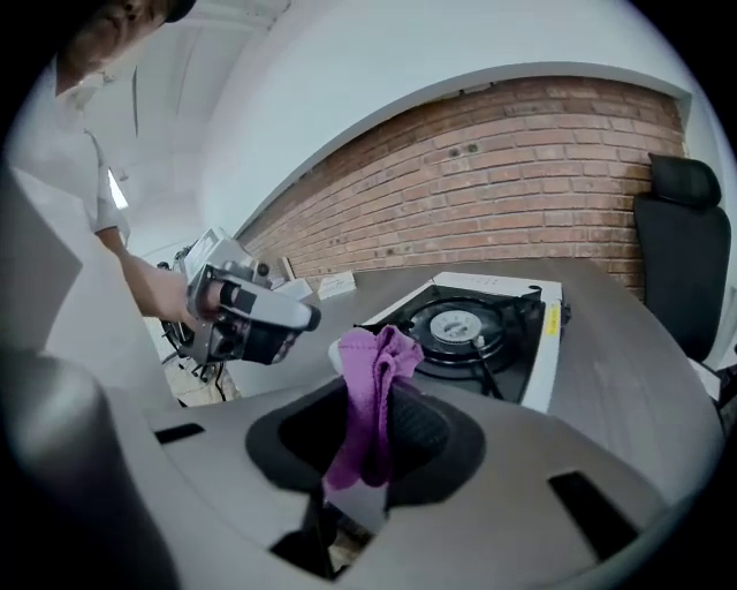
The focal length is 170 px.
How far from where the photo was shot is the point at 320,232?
110.9cm

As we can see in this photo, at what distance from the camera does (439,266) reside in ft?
2.37

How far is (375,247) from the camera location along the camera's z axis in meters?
0.92

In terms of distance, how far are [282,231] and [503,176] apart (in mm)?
1514

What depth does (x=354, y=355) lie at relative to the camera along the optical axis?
3.98 inches

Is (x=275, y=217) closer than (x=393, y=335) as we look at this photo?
No

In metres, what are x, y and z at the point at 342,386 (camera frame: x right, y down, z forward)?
(-0.014, 0.056, 0.094)

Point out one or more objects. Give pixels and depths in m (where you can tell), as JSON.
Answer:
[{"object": "cloth", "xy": [380, 357], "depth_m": 0.101}, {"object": "stove", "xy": [479, 330], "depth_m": 0.194}, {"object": "black chair", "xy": [681, 254]}]

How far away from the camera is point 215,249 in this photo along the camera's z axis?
0.15 meters

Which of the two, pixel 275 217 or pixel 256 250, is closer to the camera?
pixel 275 217

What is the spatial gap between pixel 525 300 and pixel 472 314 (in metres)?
0.08

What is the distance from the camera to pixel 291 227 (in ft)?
4.15

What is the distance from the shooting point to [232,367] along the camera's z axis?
416 millimetres

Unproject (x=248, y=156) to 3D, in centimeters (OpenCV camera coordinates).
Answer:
(-93.9, -108.3, 101.4)

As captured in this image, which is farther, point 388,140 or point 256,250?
point 256,250

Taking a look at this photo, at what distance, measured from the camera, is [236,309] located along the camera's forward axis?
0.14 m

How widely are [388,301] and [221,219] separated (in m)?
2.62

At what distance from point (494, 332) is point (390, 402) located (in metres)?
0.17
